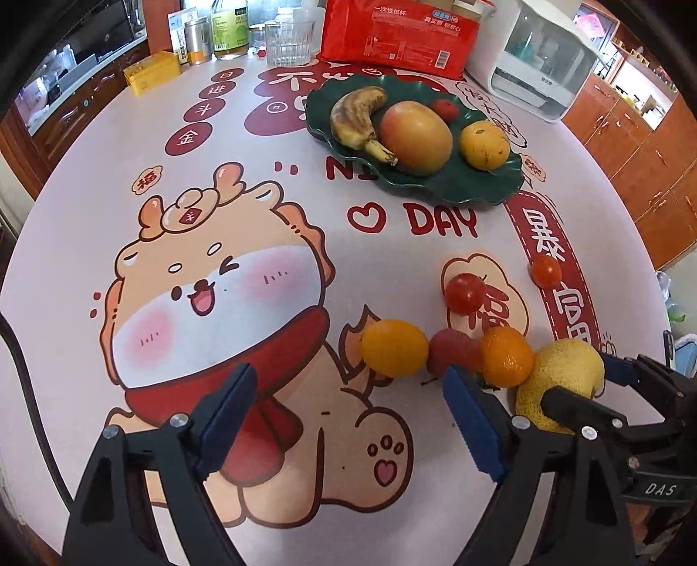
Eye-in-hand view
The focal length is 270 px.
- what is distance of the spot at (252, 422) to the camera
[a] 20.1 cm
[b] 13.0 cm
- b
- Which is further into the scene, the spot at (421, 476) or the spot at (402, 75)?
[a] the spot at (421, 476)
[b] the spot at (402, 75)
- b
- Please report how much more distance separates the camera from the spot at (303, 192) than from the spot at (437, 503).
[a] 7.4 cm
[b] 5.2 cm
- a
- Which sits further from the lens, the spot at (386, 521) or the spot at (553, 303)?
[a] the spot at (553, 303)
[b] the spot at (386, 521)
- a
